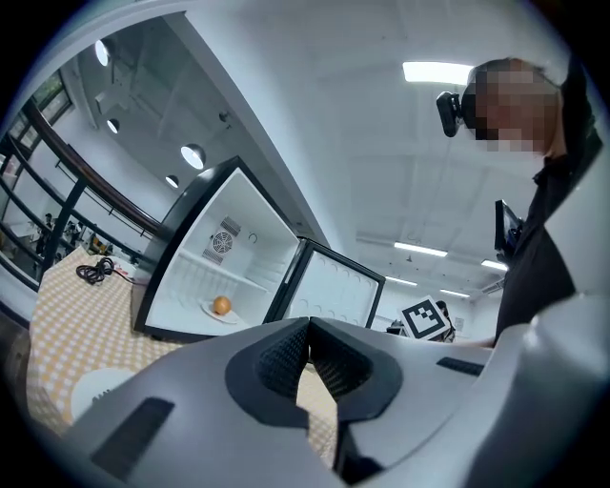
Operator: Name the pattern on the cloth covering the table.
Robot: Yellow and white checks
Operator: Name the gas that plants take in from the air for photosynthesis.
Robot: Carbon dioxide
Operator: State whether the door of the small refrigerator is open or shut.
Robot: Open
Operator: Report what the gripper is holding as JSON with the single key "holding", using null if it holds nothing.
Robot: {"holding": null}
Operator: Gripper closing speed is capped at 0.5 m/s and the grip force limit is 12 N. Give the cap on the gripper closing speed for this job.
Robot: 0.5 m/s
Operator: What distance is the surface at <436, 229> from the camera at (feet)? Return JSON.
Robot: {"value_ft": 9.5}
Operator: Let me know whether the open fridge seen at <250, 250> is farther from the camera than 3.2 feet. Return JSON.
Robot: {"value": false}
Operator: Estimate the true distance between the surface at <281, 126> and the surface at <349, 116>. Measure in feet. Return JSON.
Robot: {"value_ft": 4.4}
